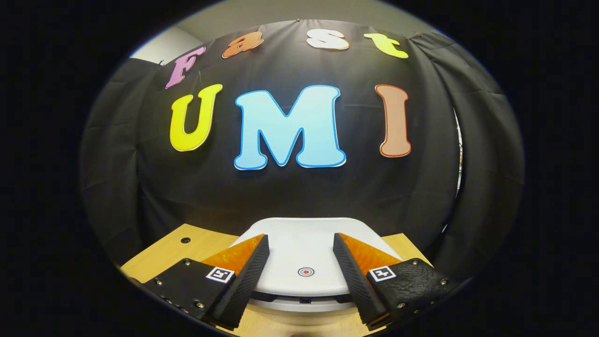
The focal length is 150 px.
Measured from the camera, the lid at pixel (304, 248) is 16.3 centimeters away.
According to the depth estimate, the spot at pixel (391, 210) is 49.9 centimeters from the camera.
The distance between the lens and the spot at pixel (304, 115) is 40.4 centimeters.
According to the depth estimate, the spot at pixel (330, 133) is 40.8 centimeters from the camera.
